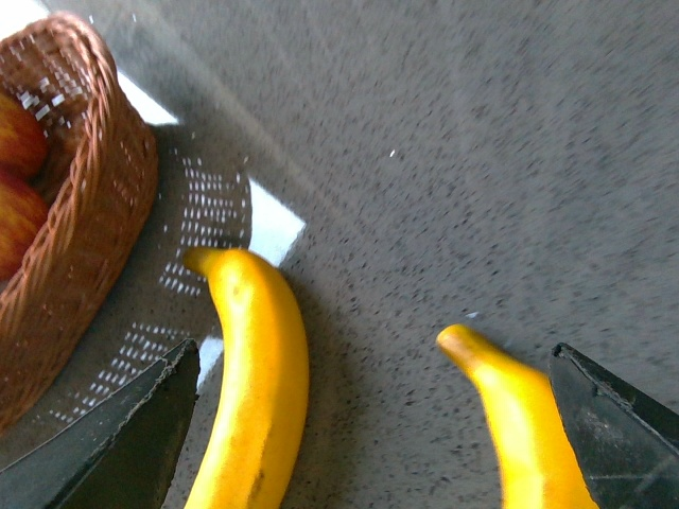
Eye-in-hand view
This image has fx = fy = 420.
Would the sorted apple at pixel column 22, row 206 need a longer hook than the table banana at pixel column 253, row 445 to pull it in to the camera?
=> yes
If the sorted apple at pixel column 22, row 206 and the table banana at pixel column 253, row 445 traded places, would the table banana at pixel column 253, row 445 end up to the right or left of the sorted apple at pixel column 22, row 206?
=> left
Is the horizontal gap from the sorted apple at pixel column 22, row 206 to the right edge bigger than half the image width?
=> yes
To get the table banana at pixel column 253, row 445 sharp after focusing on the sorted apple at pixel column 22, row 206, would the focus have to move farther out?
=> no
